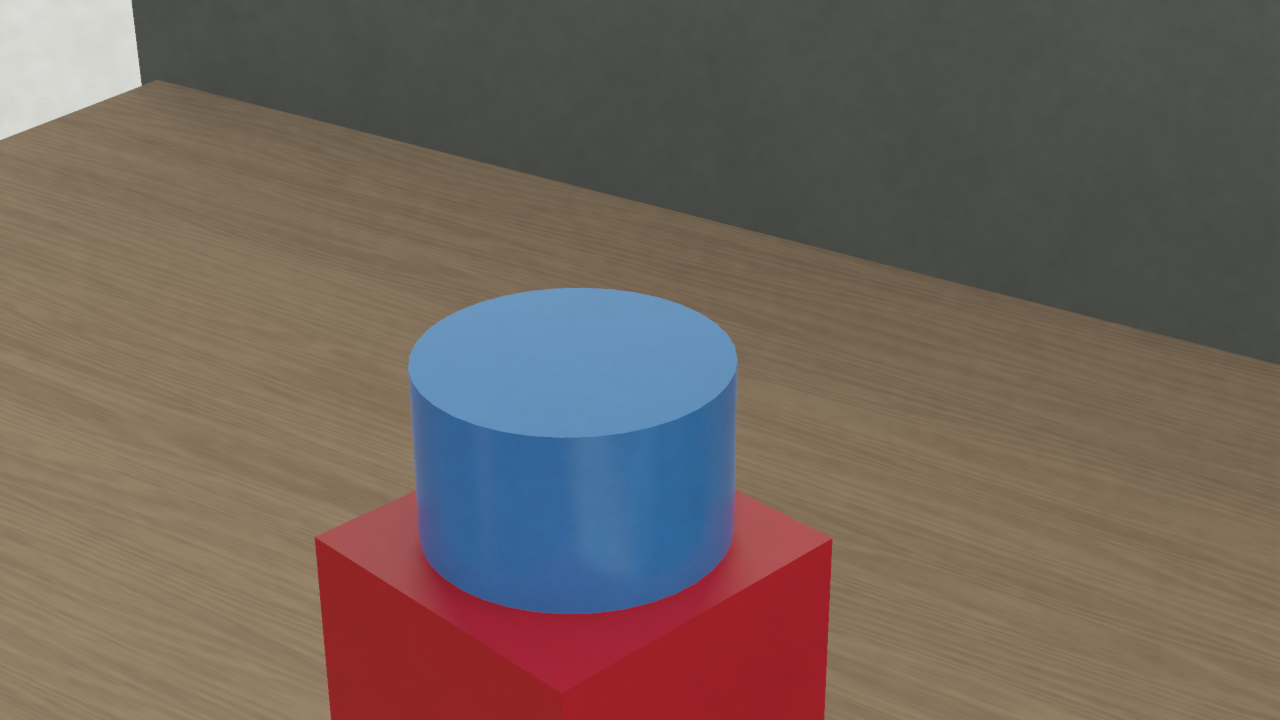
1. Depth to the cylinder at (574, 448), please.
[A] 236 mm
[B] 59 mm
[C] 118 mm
[A] 236 mm
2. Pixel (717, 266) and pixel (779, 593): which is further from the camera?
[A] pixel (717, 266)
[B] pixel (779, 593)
[A] pixel (717, 266)
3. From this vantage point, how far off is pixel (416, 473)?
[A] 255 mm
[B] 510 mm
[A] 255 mm
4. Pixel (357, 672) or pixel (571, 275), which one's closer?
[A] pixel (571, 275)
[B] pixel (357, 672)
[B] pixel (357, 672)
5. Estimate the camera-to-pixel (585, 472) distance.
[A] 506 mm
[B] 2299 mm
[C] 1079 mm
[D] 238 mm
[D] 238 mm
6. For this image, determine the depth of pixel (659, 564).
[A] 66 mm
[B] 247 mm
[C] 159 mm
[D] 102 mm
[B] 247 mm
